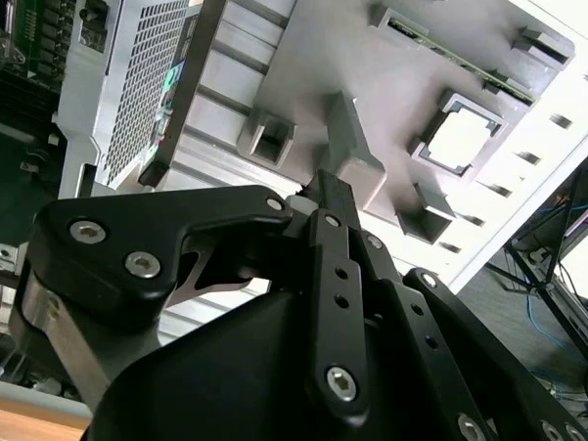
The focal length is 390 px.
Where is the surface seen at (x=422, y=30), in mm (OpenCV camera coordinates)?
(94, -139, 282)

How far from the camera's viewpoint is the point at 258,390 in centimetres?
6.3

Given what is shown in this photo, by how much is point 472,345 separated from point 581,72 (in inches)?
13.28

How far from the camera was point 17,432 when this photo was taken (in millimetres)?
833

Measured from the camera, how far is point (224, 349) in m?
0.07

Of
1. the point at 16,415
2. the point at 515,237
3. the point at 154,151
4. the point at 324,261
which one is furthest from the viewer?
the point at 515,237

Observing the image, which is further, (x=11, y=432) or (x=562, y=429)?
(x=11, y=432)

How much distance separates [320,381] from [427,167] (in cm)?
33.4

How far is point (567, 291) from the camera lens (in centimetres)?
105.0

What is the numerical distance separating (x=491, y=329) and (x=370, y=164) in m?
1.76

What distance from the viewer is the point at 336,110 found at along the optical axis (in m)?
0.32

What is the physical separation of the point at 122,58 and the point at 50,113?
19.8 cm

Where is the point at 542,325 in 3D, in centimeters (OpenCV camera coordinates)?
(108.1, 45.6, 165.9)

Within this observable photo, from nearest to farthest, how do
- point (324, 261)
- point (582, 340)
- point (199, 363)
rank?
point (199, 363) → point (324, 261) → point (582, 340)

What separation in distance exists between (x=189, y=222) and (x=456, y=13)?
29.8 cm

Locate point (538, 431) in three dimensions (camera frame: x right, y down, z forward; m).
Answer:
(0.048, 0.042, 0.075)

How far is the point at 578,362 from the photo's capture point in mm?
1783

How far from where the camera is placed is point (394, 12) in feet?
0.90

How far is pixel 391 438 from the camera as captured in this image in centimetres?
6.5

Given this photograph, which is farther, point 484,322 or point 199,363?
point 484,322

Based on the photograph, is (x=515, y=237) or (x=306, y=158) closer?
(x=306, y=158)

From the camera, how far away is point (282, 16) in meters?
0.30
